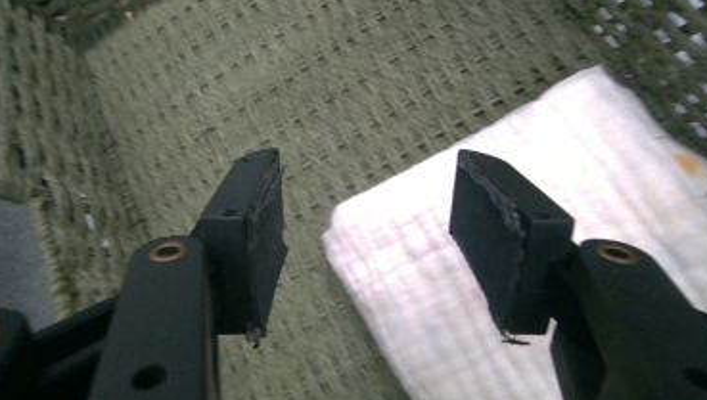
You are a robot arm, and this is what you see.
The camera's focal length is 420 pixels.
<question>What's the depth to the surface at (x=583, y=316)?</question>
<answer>about 71 mm</answer>
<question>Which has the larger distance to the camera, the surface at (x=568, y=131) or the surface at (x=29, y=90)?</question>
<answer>the surface at (x=29, y=90)</answer>
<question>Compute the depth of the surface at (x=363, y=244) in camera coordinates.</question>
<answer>about 180 mm</answer>
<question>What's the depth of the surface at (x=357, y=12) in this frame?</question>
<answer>about 228 mm</answer>
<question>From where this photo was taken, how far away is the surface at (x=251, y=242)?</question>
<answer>about 80 mm</answer>
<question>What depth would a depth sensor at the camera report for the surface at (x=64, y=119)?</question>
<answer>about 218 mm</answer>
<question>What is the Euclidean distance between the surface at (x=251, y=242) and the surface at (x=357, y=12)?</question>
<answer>about 187 mm</answer>
